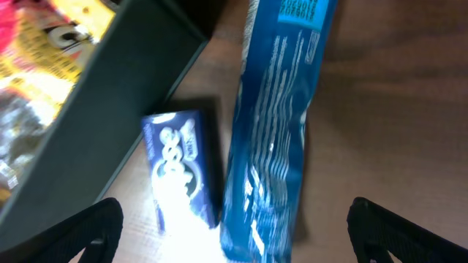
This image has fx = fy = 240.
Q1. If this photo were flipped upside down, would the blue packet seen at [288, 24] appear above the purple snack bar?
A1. No

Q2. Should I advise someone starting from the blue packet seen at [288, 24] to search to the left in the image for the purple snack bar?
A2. Yes

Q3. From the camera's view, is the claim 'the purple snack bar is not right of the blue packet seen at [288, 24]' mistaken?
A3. No

